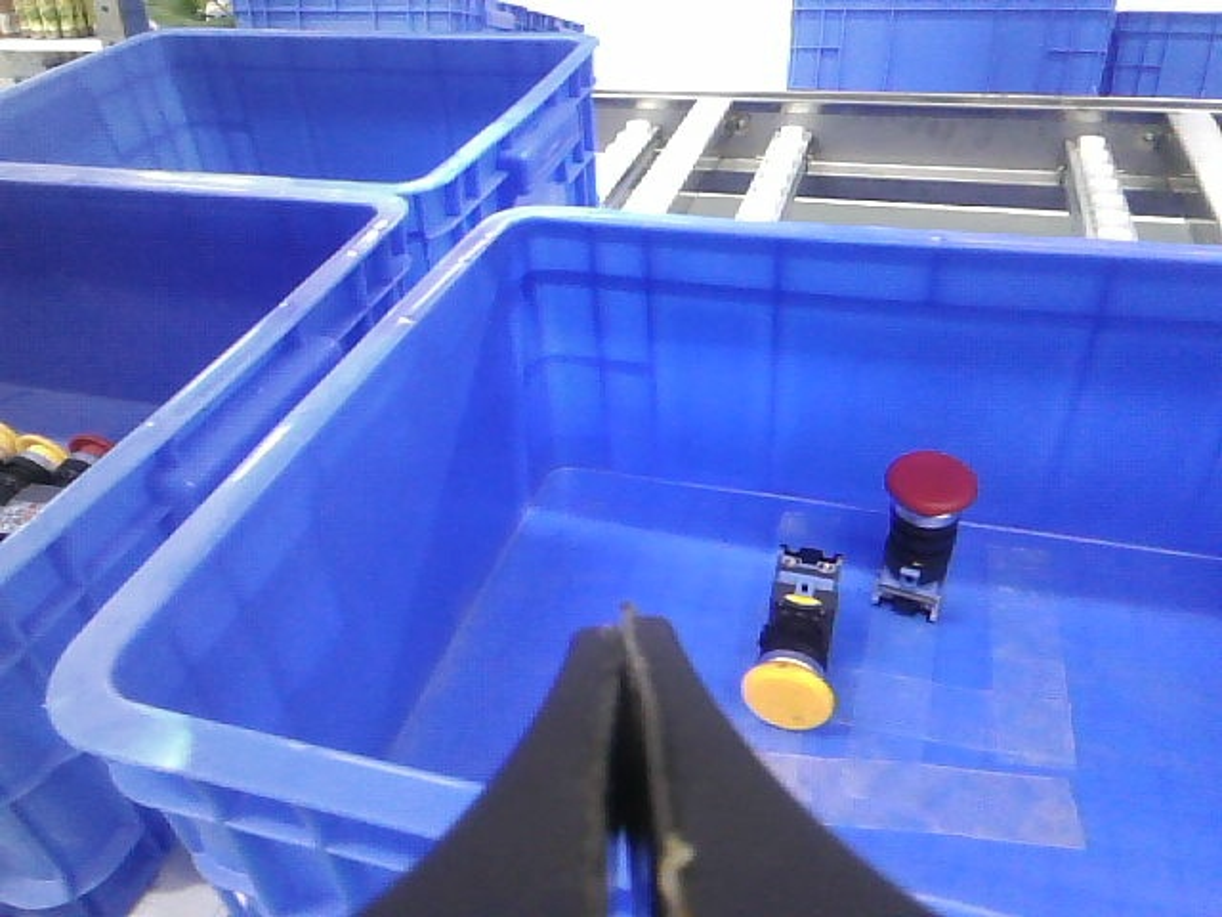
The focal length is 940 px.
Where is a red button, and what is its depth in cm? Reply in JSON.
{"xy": [930, 482], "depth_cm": 41.2}
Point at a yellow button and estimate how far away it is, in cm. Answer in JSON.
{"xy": [787, 692], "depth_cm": 39.6}
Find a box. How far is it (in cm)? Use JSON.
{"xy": [172, 310], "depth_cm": 57.2}
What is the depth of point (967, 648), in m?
0.434
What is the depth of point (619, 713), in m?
0.091
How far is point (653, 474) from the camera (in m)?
0.534
